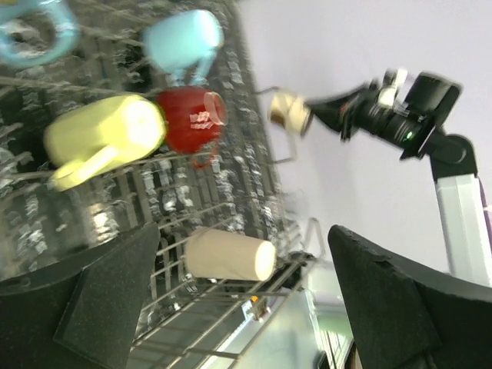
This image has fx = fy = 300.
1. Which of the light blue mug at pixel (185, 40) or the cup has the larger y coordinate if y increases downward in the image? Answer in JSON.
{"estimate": "the cup"}
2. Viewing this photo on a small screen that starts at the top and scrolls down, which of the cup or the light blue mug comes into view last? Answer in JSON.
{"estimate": "the cup"}
